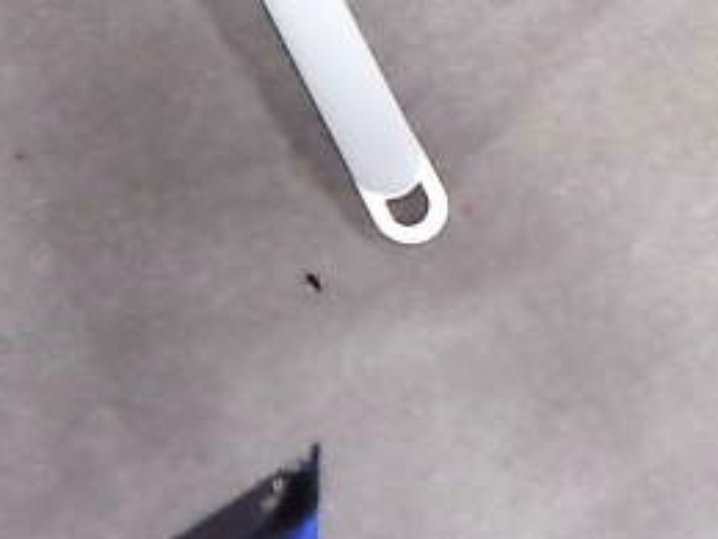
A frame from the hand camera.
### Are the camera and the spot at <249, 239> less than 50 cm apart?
yes

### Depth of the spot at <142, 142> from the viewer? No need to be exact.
33 cm

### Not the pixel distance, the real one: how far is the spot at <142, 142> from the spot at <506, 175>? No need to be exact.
9 cm

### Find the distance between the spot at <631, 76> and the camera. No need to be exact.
33 cm

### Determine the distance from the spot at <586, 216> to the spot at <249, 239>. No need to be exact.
9 cm

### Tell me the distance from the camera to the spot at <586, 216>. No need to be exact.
32 cm

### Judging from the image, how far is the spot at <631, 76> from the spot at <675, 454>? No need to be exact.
10 cm

